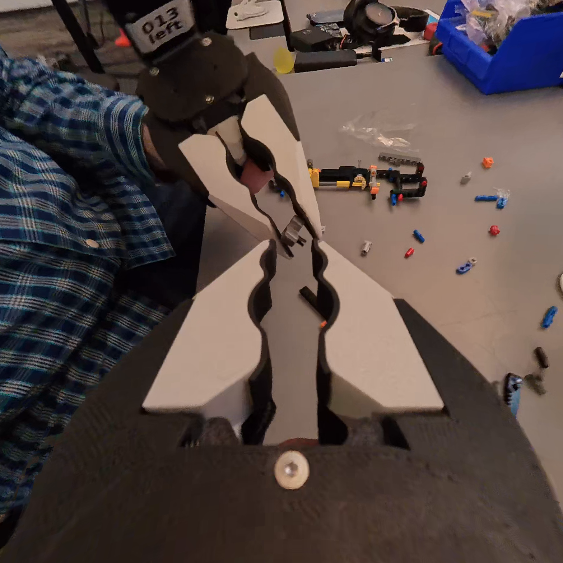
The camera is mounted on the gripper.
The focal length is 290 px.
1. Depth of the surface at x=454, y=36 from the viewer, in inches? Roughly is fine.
I'd estimate 19 inches.
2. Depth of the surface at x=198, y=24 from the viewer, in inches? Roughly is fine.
I'd estimate 67 inches.
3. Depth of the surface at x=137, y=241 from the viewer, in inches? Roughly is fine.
I'd estimate 15 inches.
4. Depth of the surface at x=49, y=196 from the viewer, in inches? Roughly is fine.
I'd estimate 9 inches.
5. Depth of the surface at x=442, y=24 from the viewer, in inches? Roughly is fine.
I'd estimate 20 inches.
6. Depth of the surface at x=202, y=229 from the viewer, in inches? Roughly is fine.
I'd estimate 18 inches.
